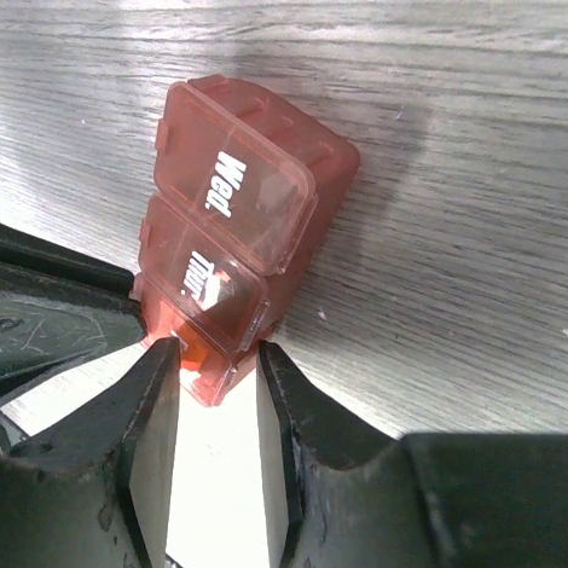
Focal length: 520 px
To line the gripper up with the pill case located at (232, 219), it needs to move 0.004 metres to the right.
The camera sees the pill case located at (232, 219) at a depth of 0.110 metres.
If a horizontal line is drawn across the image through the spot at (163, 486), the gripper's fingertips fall above it.
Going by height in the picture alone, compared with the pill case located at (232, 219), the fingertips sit lower.
